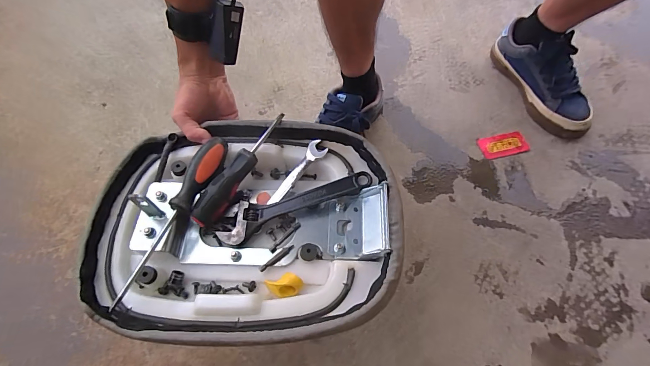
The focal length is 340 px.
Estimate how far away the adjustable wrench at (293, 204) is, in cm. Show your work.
Edge pixels: (217, 236), (366, 172)
True size across the view ≈ 20.6 cm
Size in pixels = √((366 - 217)² + (236 - 172)²) = 162 px
Depth = focal length × true size / size in pixels = 340 × 20.6 / 162 = 43.2 cm
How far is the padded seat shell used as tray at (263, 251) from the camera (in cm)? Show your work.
Edge pixels: (87, 232), (404, 232)
True size across the view ≈ 38.3 cm
Size in pixels = 404 - 87 = 317 px
Depth = focal length × true size / size in pixels = 340 × 38.3 / 317 = 41.1 cm
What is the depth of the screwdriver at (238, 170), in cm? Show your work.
Edge pixels: (280, 113), (201, 227)
True size across the view ≈ 17.8 cm
Size in pixels = √((280 - 201)² + (227 - 113)²) = 139 px
Depth = focal length × true size / size in pixels = 340 × 17.8 / 139 = 43.5 cm
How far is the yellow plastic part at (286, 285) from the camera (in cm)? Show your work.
Edge pixels: (269, 292), (302, 280)
True size across the view ≈ 3.9 cm
Size in pixels = √((302 - 269)² + (292 - 280)²) = 35 px
Depth = focal length × true size / size in pixels = 340 × 3.9 / 35 = 37.9 cm
